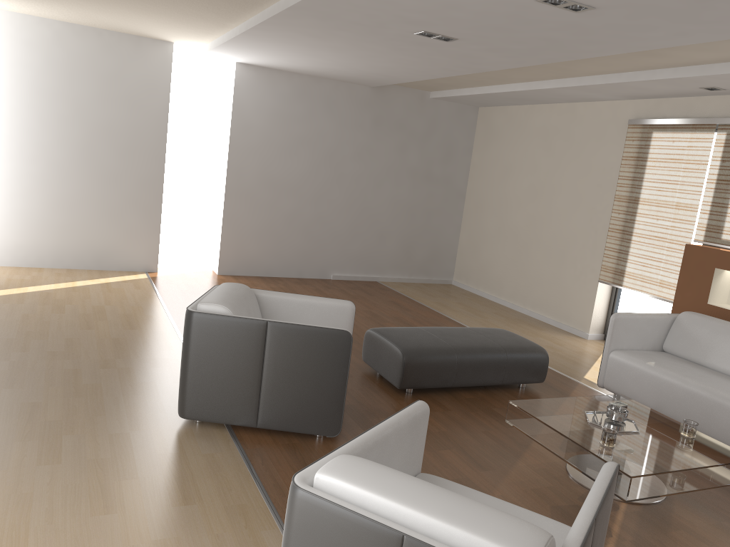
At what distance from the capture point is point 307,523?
169 cm

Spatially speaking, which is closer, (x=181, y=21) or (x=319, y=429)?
(x=319, y=429)

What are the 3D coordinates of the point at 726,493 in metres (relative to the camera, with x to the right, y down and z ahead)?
(2.00, 1.22, 3.49)

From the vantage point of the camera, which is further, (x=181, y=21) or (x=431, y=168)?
(x=431, y=168)

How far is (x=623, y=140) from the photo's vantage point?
6.45 metres

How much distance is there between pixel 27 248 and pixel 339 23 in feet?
14.3

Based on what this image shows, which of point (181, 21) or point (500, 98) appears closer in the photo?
point (181, 21)

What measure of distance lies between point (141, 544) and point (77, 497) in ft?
1.49

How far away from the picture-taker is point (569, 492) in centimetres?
328

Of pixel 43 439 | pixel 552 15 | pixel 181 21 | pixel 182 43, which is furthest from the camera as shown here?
pixel 182 43

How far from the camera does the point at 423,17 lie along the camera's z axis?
408 centimetres

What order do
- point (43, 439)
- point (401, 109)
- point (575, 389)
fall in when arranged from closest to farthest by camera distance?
point (43, 439)
point (575, 389)
point (401, 109)

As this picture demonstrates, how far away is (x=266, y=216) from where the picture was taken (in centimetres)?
780

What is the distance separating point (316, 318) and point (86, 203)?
161 inches

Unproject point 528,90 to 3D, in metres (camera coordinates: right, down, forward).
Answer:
(1.71, -1.92, 6.60)

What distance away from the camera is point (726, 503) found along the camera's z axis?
11.1ft

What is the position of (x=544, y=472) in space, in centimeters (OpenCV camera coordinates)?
(99, 109, 347)

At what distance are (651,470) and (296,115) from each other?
19.5ft

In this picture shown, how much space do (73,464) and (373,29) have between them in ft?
11.4

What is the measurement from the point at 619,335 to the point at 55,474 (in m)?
3.94

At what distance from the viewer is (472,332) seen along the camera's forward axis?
16.3ft

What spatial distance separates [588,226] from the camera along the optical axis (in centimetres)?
683

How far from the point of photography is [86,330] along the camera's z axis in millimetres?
4917
